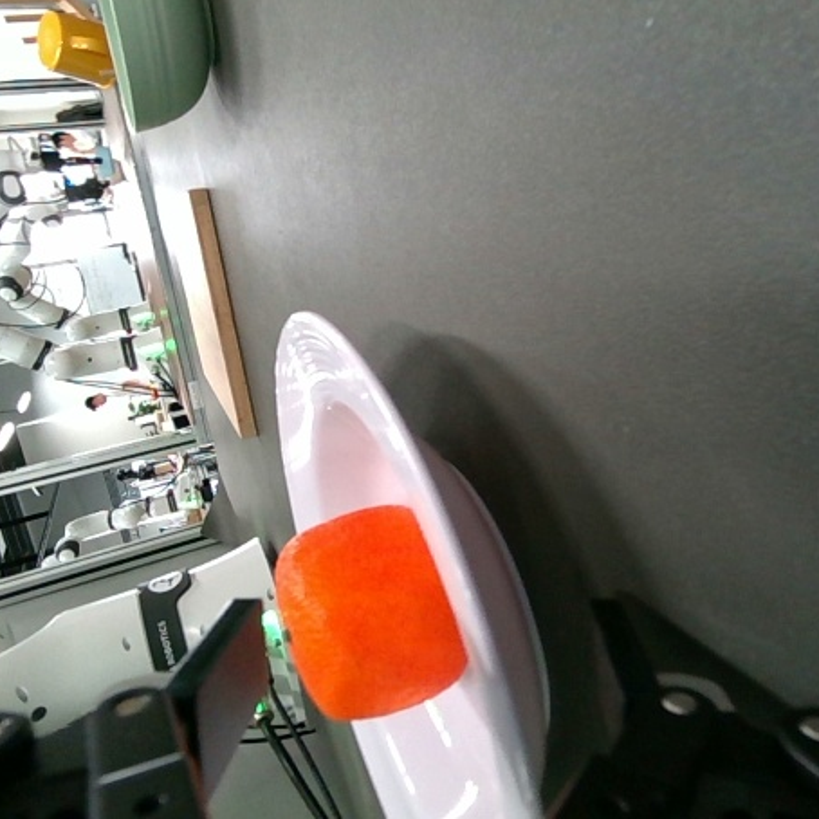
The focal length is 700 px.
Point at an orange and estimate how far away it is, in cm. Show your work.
Location: (368, 612)
Endpoints: (328, 519), (403, 709)
Size in the image = sqrt((403 - 328)**2 + (709 - 519)**2) = 204 px
Physical size ~ 6.1 cm
Distance = focal length * physical size / size in the image = 700 * 6.1 / 204 = 20.9 cm
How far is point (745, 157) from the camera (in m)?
0.098
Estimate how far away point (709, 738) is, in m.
0.103
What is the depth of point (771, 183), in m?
0.095
